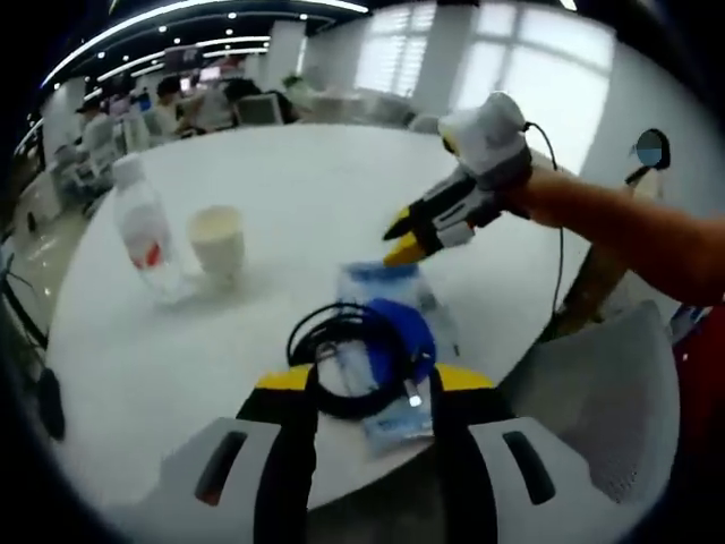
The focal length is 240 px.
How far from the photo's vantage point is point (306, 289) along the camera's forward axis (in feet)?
0.91

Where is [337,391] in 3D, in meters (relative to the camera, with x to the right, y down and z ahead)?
(-0.032, 0.113, 0.196)

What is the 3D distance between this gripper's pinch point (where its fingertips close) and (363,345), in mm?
114

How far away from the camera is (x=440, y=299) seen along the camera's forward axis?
30.8 cm

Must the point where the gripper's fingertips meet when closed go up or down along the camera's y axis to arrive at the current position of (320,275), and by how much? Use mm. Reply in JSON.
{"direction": "up", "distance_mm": 39}

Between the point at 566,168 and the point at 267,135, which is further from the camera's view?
the point at 566,168

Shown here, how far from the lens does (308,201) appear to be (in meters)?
0.43

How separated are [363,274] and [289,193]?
0.832ft

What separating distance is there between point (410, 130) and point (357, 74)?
340.4 cm

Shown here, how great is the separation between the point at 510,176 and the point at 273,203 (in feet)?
1.25

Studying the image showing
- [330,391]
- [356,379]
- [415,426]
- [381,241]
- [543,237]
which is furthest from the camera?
[543,237]

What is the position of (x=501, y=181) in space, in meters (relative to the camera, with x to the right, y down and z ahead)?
(0.112, -0.074, 0.178)

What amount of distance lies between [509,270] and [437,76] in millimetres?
3129

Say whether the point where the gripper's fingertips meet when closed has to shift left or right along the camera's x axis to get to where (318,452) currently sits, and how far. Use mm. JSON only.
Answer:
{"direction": "left", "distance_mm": 41}

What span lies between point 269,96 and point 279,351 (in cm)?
192.3

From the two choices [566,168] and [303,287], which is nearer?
[303,287]

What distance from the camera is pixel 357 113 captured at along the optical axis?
2.71 metres

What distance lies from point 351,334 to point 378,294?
0.238ft

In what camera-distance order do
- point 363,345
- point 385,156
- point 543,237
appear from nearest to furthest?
point 363,345
point 543,237
point 385,156

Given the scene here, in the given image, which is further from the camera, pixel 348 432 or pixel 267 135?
pixel 267 135

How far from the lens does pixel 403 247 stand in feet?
0.76

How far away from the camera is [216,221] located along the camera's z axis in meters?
0.22

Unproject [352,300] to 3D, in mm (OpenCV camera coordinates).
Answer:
(-22, 40, 279)

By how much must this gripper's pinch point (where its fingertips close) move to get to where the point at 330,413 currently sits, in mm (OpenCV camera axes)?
(-33, 75, 52)

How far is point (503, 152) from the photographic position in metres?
0.16

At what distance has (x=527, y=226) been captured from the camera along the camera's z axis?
0.59 metres

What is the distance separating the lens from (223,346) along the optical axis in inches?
7.86
